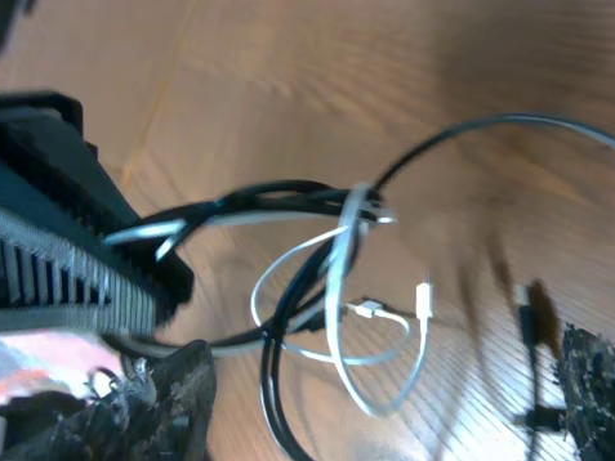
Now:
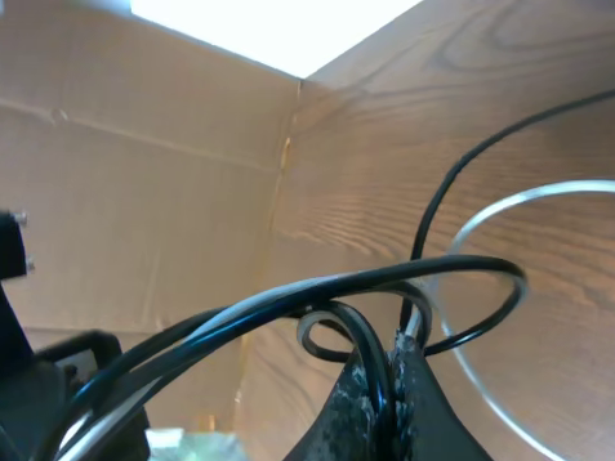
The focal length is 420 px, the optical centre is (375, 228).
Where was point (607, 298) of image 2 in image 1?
[474, 154]
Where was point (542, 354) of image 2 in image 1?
[402, 202]
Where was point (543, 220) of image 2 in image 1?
[441, 74]
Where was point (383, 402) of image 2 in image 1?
on the gripper
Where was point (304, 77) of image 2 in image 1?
out of view
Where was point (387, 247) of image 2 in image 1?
[289, 87]
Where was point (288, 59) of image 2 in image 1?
out of view
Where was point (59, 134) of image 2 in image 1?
out of view
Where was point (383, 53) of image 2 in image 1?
out of view
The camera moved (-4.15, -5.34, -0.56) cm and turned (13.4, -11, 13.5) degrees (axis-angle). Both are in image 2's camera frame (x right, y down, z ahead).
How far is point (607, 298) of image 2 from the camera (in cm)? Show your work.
In image 1: (474, 154)
Lens distortion: small
Corrected for the turn = (474, 154) rotated by (-13.4, 11, -13.5) degrees = (551, 219)
Shift in y = 219 − 298 = -79 px
Pixels from centre = 219 − 228 = -9 px
Depth = (focal length × move down − pixels from centre × move ahead) / shift = (420 × (-5.34) − (-9) × (-0.56)) / (-79) = (-2242.8 − 5.04) / (-79) = -2247.84 / (-79) = 28.5 cm
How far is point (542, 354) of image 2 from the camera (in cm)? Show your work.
In image 1: (402, 202)
Lens distortion: small
Corrected for the turn = (402, 202) rotated by (-13.4, 11, -13.5) degrees = (490, 285)
Shift in y = 285 − 354 = -69 px
Pixels from centre = 285 − 228 = 57 px
Depth = (focal length × move down − pixels from centre × move ahead) / shift = (420 × (-5.34) − 57 × (-0.56)) / (-69) = (-2242.8 − (-31.92)) / (-69) = -2210.88 / (-69) = 32.0 cm
